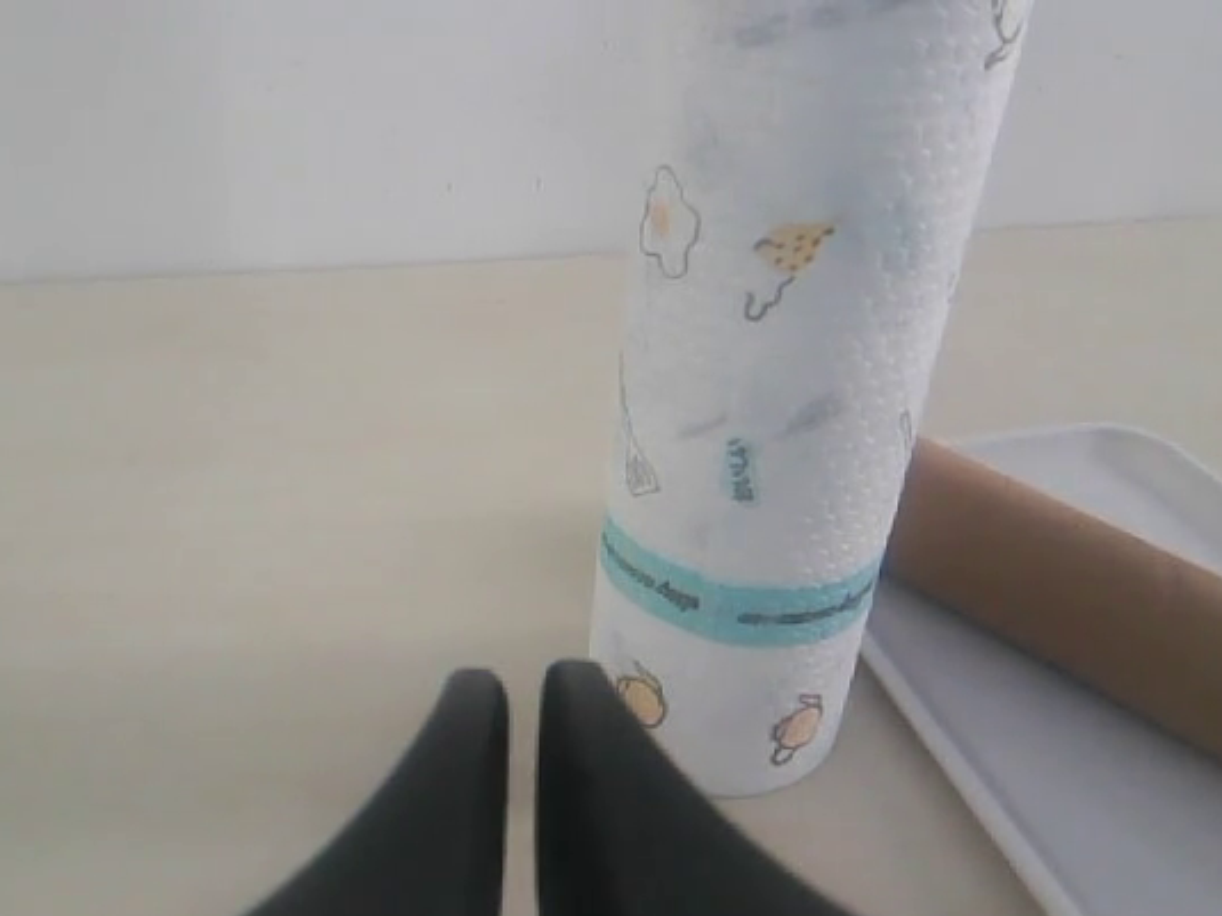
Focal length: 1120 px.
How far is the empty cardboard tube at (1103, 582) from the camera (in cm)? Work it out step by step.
Real span: about 4.7 cm
Edge pixels: (1057, 666), (1130, 536)
Span in pixels = sqrt((1130 - 1057)^2 + (666 - 536)^2) = 149 px
Depth = focal length * real span / span in pixels = 1120 * 4.7 / 149 = 35.3 cm
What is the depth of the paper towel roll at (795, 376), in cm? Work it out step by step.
Real span: about 7.6 cm
Edge pixels: (625, 330), (921, 410)
Span in pixels = sqrt((921 - 625)^2 + (410 - 330)^2) = 307 px
Depth = focal length * real span / span in pixels = 1120 * 7.6 / 307 = 27.7 cm
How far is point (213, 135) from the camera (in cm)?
60.9
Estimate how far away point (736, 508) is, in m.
0.28
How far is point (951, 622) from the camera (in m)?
0.41
